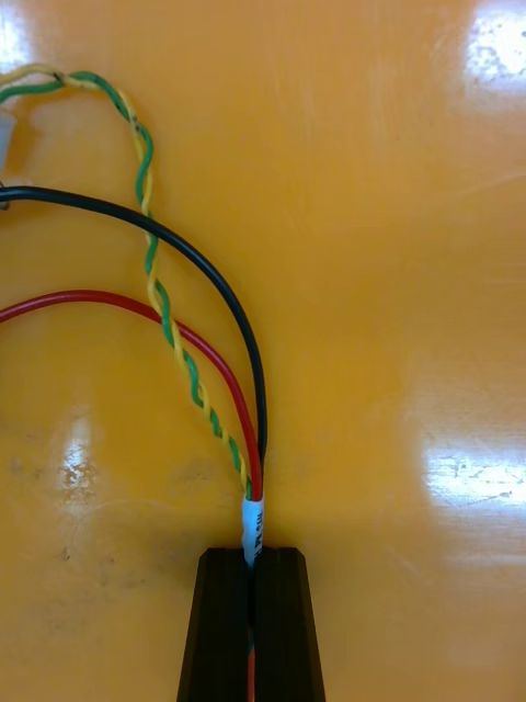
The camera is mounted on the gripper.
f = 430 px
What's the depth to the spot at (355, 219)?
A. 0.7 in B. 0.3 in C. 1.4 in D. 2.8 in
D. 2.8 in
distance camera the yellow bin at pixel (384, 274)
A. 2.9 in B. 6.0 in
A. 2.9 in
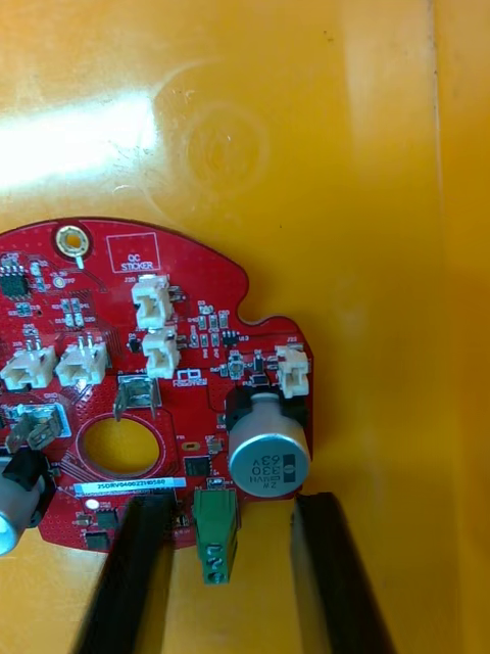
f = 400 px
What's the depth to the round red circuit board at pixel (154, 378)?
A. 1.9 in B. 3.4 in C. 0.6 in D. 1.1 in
B. 3.4 in
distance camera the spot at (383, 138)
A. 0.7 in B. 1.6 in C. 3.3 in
C. 3.3 in
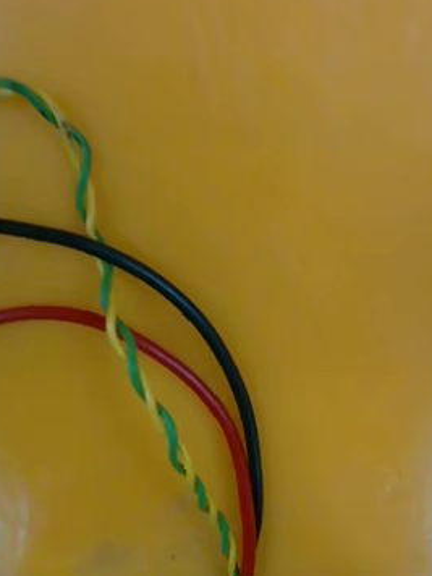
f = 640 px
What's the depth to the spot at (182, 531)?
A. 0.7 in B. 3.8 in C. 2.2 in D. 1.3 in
B. 3.8 in
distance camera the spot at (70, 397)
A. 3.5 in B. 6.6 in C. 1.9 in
A. 3.5 in
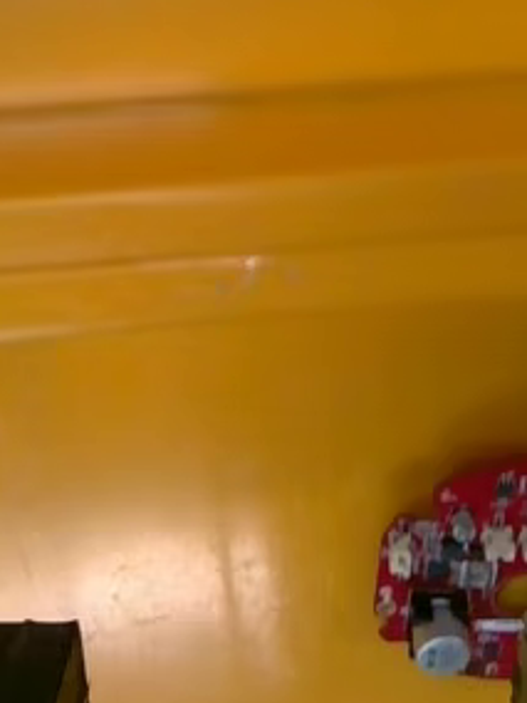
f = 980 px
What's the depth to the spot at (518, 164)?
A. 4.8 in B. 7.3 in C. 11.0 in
B. 7.3 in
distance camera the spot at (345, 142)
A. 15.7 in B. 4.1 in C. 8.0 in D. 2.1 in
C. 8.0 in
